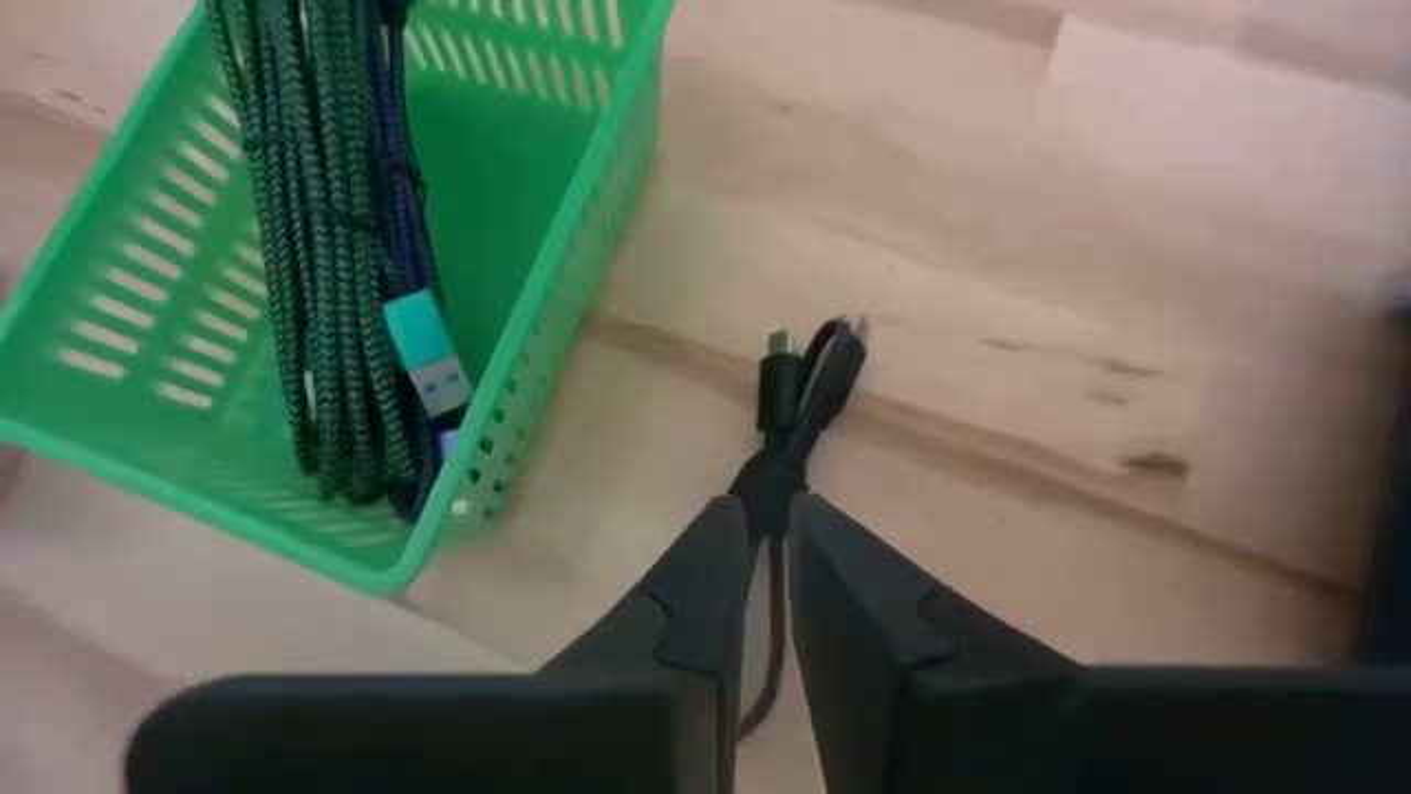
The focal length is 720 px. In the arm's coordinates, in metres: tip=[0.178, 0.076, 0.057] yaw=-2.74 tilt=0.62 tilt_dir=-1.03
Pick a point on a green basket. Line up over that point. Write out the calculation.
Green basket: at (139, 389)
Spot straight below the gripper: (771, 550)
Error right in the picture ≈ -0.157 m
Error up in the picture ≈ 0.038 m
Picture right, in the arm's axes = (cos(yaw), sin(yaw)) = (cos(-2.74), sin(-2.74)) = (-0.920, -0.391)
Picture up, in the arm's axes = (-sin(yaw), cos(yaw)) = (0.391, -0.920)
Move = error right × picture right + error up × picture up = -0.157 × (-0.920, -0.391) + 0.038 × (0.391, -0.920) = (0.159, 0.026) m
Target = tip + move = (0.178, 0.076) + (0.159, 0.026) = (0.337, 0.102) m
Distance to move = √(0.159² + 0.026²) = 0.161 m
Lined up to begin with (within 0.02 m)? 0.161 ≥ 0.02, so no
